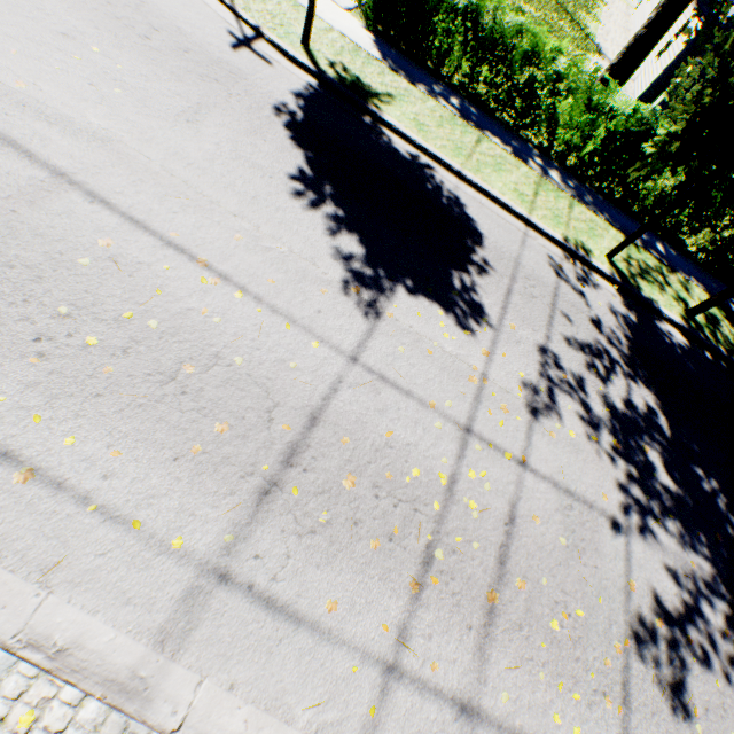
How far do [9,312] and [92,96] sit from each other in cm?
363

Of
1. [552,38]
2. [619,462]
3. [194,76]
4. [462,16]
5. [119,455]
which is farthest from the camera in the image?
[552,38]

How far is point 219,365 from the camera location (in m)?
4.07

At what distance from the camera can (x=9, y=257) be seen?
379 centimetres

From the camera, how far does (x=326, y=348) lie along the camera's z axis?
4.66m

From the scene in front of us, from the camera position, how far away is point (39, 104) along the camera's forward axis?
475cm

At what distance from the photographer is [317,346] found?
4.62m

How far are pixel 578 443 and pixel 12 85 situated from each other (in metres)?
9.15

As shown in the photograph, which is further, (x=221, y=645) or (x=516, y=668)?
(x=516, y=668)

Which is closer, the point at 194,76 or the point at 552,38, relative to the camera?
the point at 194,76

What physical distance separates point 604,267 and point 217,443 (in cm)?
855

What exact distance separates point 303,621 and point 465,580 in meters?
1.77

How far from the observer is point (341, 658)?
3.26 m

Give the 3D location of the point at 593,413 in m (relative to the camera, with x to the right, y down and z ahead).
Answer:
(3.67, 0.75, 5.95)

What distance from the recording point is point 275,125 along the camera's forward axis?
634 cm

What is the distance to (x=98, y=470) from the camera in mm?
3242

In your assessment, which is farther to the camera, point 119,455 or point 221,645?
point 119,455

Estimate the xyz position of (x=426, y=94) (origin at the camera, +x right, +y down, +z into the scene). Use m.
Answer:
(1.40, -6.46, 8.70)

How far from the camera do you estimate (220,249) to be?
4.76 m

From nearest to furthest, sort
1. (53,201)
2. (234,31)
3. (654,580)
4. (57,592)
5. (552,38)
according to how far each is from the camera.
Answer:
(57,592), (53,201), (654,580), (234,31), (552,38)

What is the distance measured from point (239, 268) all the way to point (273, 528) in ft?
10.3

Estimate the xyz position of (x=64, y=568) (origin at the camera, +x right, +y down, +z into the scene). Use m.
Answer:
(-2.38, 1.58, 2.88)

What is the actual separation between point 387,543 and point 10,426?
361cm
